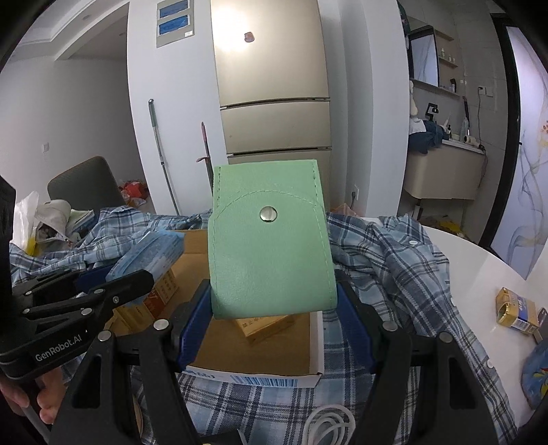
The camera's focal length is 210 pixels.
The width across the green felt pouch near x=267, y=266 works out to 68 mm.
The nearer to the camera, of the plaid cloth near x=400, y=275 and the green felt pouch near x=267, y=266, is the green felt pouch.
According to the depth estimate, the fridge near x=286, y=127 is 911 mm from the camera.
